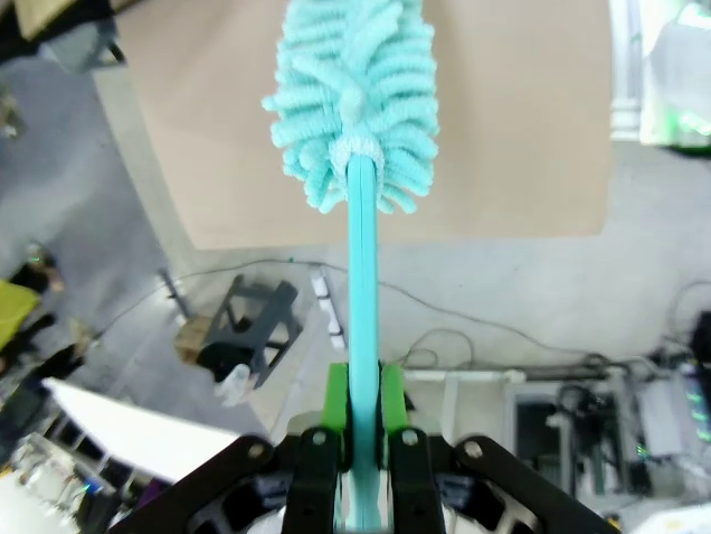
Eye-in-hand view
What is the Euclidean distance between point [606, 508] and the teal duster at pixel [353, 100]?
63.5 inches
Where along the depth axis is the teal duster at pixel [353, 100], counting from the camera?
5.5 inches, roughly.
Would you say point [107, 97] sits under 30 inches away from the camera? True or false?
False
